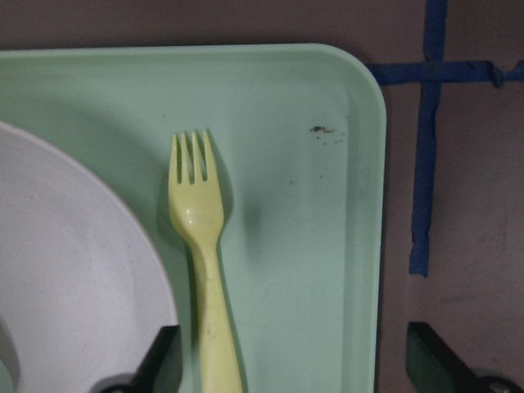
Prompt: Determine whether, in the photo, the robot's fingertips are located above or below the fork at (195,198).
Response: below

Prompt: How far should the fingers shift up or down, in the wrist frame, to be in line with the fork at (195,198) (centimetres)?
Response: 6 up

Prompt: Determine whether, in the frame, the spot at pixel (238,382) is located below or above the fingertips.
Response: below

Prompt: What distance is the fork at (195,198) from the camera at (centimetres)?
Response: 18

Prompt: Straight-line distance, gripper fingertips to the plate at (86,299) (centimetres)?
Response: 11

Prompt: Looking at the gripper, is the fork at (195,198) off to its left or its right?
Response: left

